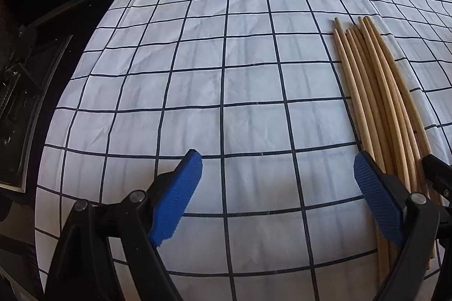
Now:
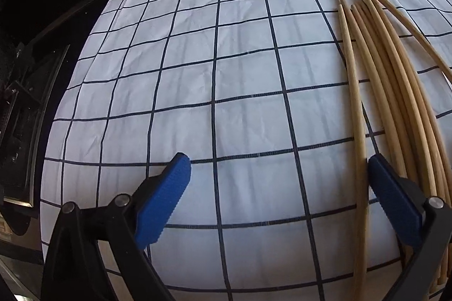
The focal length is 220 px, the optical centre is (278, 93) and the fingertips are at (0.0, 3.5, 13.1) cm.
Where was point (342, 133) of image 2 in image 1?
[333, 140]
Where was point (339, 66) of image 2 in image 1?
[333, 83]
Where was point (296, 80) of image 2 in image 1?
[296, 92]
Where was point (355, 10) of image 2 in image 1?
[349, 34]
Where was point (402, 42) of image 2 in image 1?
[390, 66]
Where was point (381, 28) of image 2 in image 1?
[371, 52]
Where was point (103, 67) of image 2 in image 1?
[111, 62]
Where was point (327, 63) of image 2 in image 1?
[323, 80]
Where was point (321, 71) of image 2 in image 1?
[317, 87]
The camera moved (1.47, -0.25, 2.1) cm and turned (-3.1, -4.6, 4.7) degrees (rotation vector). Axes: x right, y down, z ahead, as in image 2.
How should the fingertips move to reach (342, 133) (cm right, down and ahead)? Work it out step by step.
Match in image 1: (333, 140)
Lens distortion: small
With the camera's turn undone = (333, 140) rotated by (3.1, 4.6, -4.7) degrees = (355, 123)
Parallax in x = 355 − 342 = 13 px
Pixels from centre = 355 − 278 = 77 px
Depth = (focal length × move right − pixels from centre × move ahead) / parallax = (220 × 1.47 − 77 × 2.1) / 13 = (323.4 − 161.7) / 13 = 161.7 / 13 = 12.4 cm
Right of the camera ≈ 3.8 cm
Down from the camera ≈ 2.3 cm
Offset = (right, down, depth) − fingertips = (3.8, 2.3, 12.4) − (0.0, 3.5, 13.1) = (3.8, -1.2, -0.7) cm
Between the fingers? maybe
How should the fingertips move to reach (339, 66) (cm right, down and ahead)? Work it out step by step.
Match in image 1: (333, 83)
Lens distortion: small
With the camera's turn undone = (333, 83) rotated by (3.1, 4.6, -4.7) degrees = (351, 65)
Parallax in x = 351 − 339 = 12 px
Pixels from centre = 351 − 278 = 73 px
Depth = (focal length × move right − pixels from centre × move ahead) / parallax = (220 × 1.47 − 73 × 2.1) / 12 = (323.4 − 153.3) / 12 = 170.1 / 12 = 14.2 cm
Right of the camera ≈ 4.1 cm
Down from the camera ≈ -1.8 cm
Offset = (right, down, depth) − fingertips = (4.1, -1.8, 14.2) − (0.0, 3.5, 13.1) = (4.1, -5.3, 1.1) cm
Between the fingers? no
